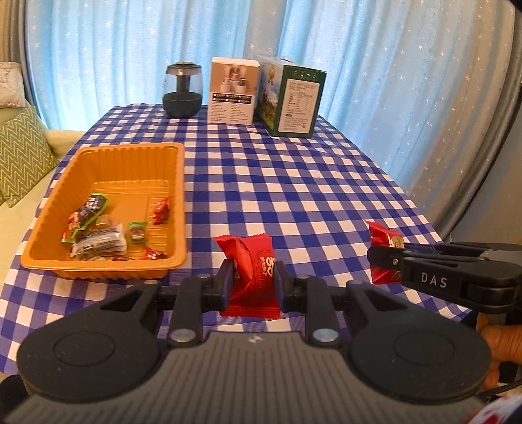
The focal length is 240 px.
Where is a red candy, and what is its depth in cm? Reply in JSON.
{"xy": [253, 298], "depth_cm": 14.0}
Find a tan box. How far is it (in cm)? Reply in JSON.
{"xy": [234, 78], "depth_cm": 61.6}
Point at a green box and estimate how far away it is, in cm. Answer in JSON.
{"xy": [290, 89], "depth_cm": 57.9}
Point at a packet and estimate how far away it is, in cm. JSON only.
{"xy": [97, 202], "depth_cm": 33.5}
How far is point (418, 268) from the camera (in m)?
0.134
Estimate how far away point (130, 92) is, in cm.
93.7
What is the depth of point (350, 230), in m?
0.414
